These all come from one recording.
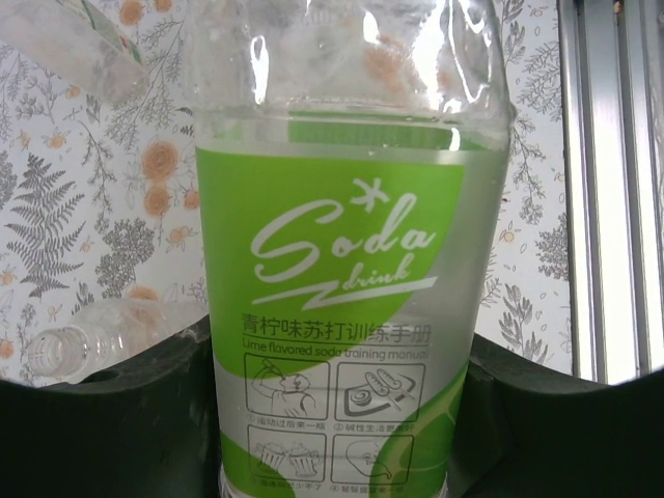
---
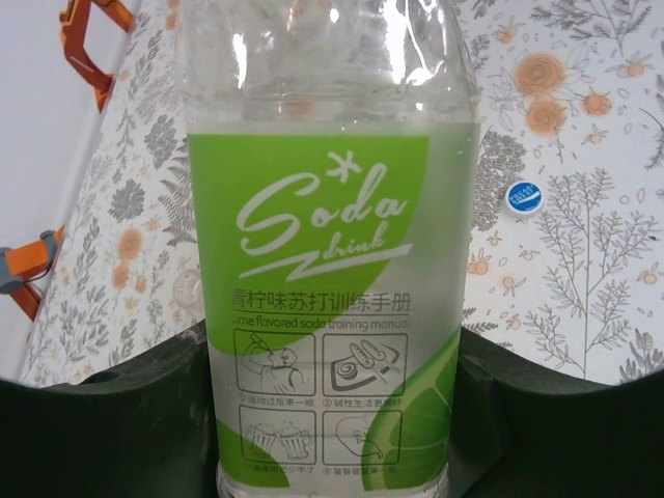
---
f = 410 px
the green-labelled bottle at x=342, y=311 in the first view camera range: 0.069 m
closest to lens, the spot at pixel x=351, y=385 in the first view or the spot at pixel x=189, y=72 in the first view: the spot at pixel x=351, y=385 in the first view
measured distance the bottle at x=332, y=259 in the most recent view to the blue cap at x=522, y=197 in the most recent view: 0.304 m
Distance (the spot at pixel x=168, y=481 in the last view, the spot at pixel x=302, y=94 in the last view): 0.071 m
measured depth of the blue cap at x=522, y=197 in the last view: 0.327 m
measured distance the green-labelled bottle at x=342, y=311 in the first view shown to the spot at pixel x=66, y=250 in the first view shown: 0.442 m
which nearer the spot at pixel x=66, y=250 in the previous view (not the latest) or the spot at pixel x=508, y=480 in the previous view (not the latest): the spot at pixel x=508, y=480 in the previous view (not the latest)
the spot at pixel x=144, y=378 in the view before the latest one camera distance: 0.073 m
